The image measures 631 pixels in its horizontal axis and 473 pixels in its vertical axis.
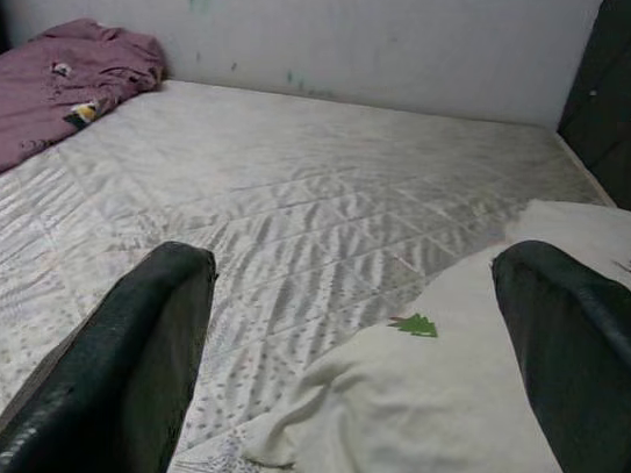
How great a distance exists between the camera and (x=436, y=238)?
834 mm

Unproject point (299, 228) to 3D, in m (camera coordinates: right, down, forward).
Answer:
(-0.028, -0.014, 0.829)

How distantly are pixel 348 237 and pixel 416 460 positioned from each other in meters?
0.463

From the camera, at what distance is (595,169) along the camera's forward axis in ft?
3.582

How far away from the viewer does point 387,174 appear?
1.035 metres

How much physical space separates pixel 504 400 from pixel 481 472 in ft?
0.200

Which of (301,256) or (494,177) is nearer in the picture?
(301,256)

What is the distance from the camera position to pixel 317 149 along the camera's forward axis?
112.5 centimetres

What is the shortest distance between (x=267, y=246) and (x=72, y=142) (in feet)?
1.950

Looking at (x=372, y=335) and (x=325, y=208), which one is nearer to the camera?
(x=372, y=335)

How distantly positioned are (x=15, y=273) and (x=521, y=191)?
949 millimetres

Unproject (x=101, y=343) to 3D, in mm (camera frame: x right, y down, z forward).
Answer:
(-28, 14, 63)

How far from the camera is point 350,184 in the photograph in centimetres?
98.5

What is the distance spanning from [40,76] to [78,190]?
0.597 metres

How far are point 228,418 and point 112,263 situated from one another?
1.100ft

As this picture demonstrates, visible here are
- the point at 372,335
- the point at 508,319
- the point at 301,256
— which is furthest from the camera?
the point at 301,256

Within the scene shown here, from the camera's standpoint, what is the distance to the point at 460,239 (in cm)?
83.6

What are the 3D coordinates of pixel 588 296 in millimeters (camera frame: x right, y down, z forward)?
(43, 9, 74)

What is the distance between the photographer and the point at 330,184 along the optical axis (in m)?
0.978

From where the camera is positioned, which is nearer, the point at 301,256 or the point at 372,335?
the point at 372,335

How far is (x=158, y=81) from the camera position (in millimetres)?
1414

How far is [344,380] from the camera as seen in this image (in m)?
0.456

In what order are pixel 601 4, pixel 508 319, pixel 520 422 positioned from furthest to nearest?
pixel 601 4 > pixel 520 422 > pixel 508 319
